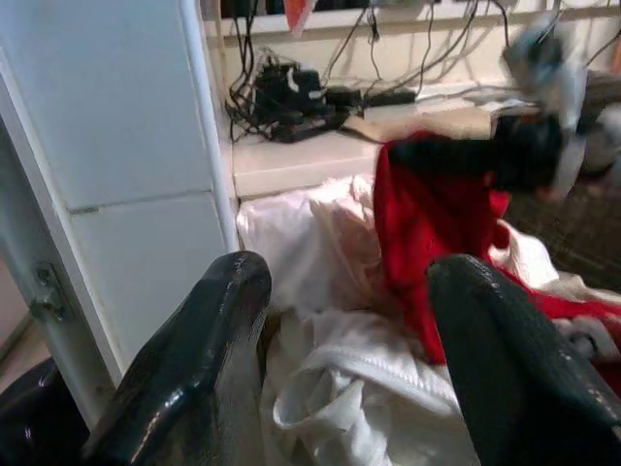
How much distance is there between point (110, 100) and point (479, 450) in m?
0.312

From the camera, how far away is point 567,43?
0.873 feet

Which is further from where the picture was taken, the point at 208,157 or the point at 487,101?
the point at 487,101

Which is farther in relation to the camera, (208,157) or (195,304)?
(208,157)

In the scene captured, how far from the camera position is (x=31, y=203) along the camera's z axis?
29.9 centimetres

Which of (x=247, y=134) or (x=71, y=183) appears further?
(x=247, y=134)

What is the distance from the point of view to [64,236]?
1.034 ft

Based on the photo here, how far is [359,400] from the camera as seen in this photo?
0.967ft

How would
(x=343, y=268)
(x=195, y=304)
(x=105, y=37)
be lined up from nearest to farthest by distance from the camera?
(x=195, y=304) < (x=105, y=37) < (x=343, y=268)

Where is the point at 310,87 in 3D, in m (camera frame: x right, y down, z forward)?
(-0.005, -0.320, 0.863)

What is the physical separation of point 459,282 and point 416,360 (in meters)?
0.250

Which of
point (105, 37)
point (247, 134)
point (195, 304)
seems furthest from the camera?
point (247, 134)

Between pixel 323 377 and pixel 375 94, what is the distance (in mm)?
767

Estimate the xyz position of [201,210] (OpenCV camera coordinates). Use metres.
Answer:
(-0.096, -0.020, 0.338)

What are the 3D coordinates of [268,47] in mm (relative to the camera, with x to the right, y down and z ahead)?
(-104, -434, 912)

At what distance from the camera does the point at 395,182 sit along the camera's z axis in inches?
12.45

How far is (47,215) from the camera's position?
12.02 inches

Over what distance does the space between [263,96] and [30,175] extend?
0.612 metres

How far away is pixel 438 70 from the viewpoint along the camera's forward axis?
0.987m

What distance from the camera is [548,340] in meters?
0.062

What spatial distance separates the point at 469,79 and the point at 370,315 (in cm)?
87.6

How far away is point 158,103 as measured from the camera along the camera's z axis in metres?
0.297

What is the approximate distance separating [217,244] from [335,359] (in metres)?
0.146
